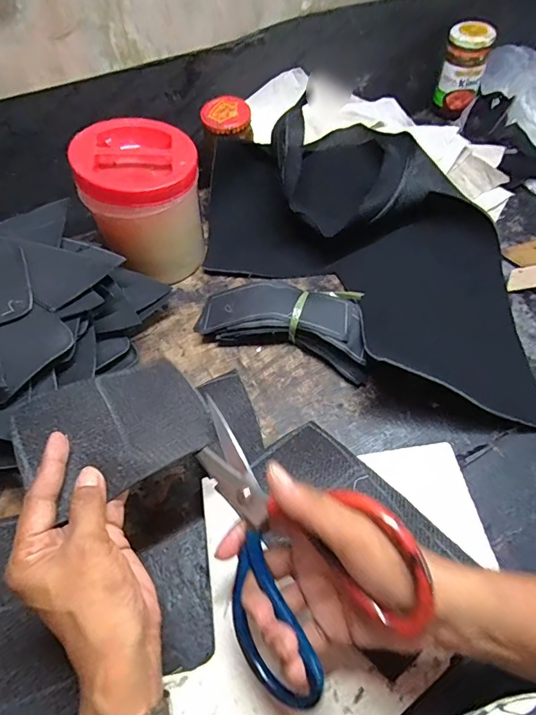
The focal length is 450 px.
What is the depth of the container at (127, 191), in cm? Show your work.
Edges: (138, 117), (139, 272)
Physical size ≈ 17.0 cm
Size in pixels = √((139 - 138)² + (272 - 117)²) = 155 px
Depth = focal length × physical size / size in pixels = 450 × 17.0 / 155 = 49.4 cm
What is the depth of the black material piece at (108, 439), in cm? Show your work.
Edges: (20, 474), (198, 390)
Physical size ≈ 14.6 cm
Size in pixels = √((198 - 20)² + (474 - 390)²) = 197 px
Depth = focal length × physical size / size in pixels = 450 × 14.6 / 197 = 33.4 cm
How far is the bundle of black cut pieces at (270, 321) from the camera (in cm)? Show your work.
Edges: (202, 307), (367, 359)
Physical size ≈ 18.2 cm
Size in pixels = √((367 - 202)² + (359 - 307)²) = 173 px
Depth = focal length × physical size / size in pixels = 450 × 18.2 / 173 = 47.3 cm
